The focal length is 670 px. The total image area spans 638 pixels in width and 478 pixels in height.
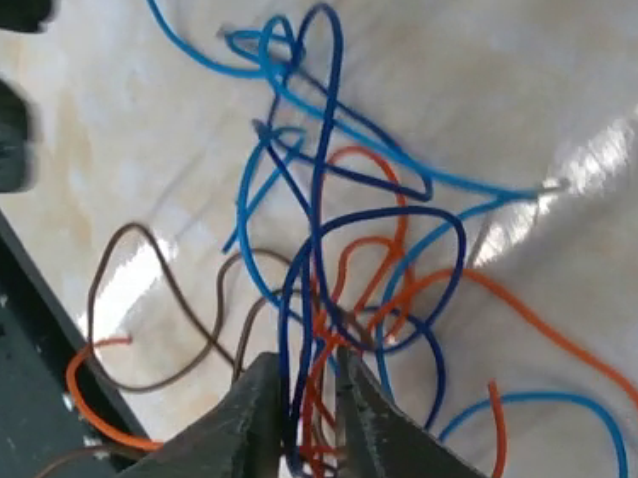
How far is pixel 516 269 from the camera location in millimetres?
153

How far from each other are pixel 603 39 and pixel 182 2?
0.111 meters

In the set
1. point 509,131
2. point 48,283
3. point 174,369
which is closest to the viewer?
point 509,131

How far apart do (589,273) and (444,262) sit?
0.033 metres

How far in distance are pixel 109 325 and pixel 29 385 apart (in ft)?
0.153

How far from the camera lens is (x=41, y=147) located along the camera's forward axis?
221 millimetres

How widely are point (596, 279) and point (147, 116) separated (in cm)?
13.2

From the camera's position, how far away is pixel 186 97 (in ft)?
0.629

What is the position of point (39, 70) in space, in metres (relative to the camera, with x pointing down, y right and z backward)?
(-0.054, -0.090, -0.218)

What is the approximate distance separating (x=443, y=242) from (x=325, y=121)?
0.043m

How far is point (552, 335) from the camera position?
5.95 inches

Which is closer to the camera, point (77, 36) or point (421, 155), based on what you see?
point (421, 155)

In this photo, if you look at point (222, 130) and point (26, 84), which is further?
point (26, 84)

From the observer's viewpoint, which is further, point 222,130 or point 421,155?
point 222,130

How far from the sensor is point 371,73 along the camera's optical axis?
16.4cm

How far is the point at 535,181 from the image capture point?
0.489 ft

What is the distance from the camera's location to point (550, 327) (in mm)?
151

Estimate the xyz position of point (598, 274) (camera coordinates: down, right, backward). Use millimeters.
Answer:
(8, 61, -145)

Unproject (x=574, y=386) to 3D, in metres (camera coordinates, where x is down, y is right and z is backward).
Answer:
(0.034, 0.058, -0.150)

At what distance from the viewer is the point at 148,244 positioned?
0.205m

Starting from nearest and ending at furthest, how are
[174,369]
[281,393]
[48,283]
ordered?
[281,393]
[174,369]
[48,283]

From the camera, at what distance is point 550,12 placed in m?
0.144

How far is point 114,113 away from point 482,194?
115 mm
